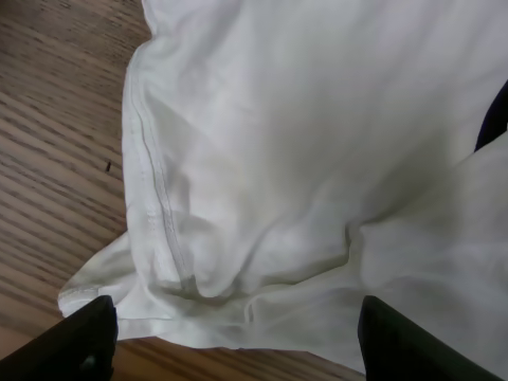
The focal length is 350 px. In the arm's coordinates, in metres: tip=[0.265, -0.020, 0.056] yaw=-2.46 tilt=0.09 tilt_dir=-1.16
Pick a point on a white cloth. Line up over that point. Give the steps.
White cloth: at (307, 104)
Where the gripper would land: (235, 211)
Error right in the picture ≈ 0.029 m
Error up in the picture ≈ 0.049 m
Picture right, in the arm's axes = (cos(yaw), sin(yaw)) = (cos(-2.46), sin(-2.46)) = (-0.777, -0.630)
Picture up, in the arm's axes = (-sin(yaw), cos(yaw)) = (0.630, -0.777)
Move = error right · picture right + error up · picture up = 0.029 · (-0.777, -0.630) + 0.049 · (0.630, -0.777) = (0.008, -0.056) m
Target = tip + move = (0.265, -0.020) + (0.008, -0.056) = (0.273, -0.076) m
Length of the move = √(0.008² + (-0.056)²) = 0.057 m
Already lined up (within 0.02 m)? 0.057 ≥ 0.02, so no
